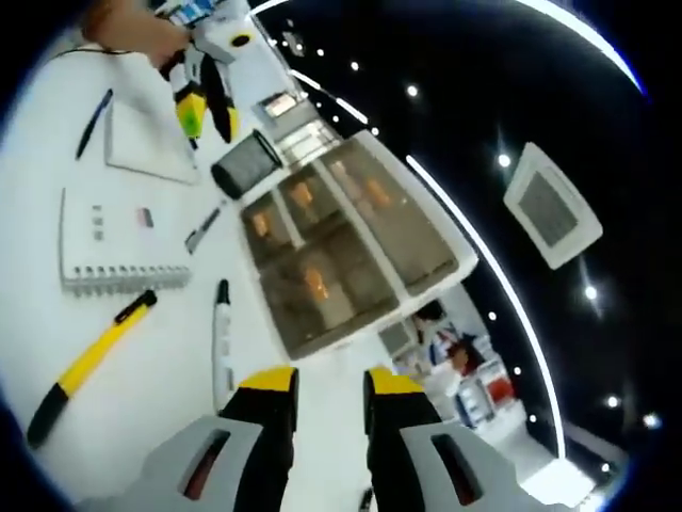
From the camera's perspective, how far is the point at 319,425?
0.663ft

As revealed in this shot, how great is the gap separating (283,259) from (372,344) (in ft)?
1.80

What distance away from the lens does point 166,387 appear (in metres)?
0.09

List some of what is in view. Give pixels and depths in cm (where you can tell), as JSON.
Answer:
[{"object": "spiral notebook", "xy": [117, 240]}, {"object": "yellow pen", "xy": [91, 365]}, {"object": "marker", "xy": [222, 344], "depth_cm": 15.1}]

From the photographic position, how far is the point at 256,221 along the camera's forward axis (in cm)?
28.8

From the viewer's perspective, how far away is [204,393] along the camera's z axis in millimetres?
115

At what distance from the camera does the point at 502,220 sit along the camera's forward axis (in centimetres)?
225.8

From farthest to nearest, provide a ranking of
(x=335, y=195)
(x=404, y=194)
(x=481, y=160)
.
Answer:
(x=481, y=160), (x=335, y=195), (x=404, y=194)

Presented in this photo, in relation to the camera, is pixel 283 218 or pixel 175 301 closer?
pixel 175 301

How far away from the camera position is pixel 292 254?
25.7 centimetres

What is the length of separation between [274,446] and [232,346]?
0.14m

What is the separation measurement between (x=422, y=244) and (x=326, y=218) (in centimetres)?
11.1

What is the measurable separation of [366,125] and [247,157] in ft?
15.65

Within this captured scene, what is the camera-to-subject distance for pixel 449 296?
4.47 meters

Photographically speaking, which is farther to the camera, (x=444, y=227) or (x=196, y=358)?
(x=444, y=227)

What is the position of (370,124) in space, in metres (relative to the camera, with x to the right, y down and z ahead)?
(0.754, -2.921, 4.041)

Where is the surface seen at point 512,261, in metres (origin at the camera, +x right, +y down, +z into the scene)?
(2.473, -0.031, 2.436)

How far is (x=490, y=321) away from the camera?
388.4cm
